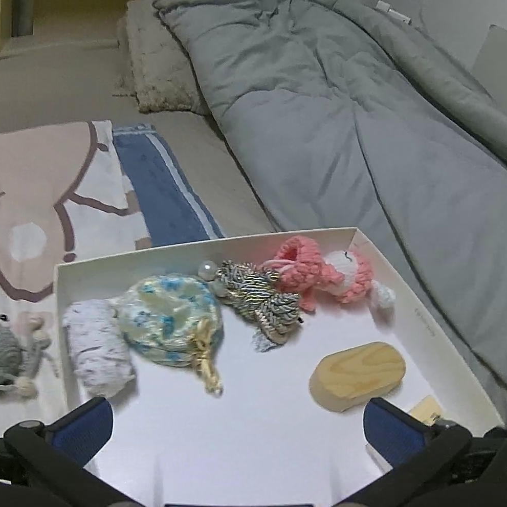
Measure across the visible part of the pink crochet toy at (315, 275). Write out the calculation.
Physical size ~ 12.9 cm
Edge pixels: (266, 262), (394, 298)
Apparent size = sqrt((394 - 266)**2 + (298 - 262)**2) = 133 px
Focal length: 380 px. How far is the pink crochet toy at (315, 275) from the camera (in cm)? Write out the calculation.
Depth = focal length * physical size / apparent size = 380 * 12.9 / 133 = 36.9 cm
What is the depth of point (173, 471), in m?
0.247
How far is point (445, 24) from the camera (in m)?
0.655
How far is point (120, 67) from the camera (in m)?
0.743
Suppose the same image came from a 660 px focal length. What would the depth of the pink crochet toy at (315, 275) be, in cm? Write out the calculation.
Depth = focal length * physical size / apparent size = 660 * 12.9 / 133 = 64.0 cm
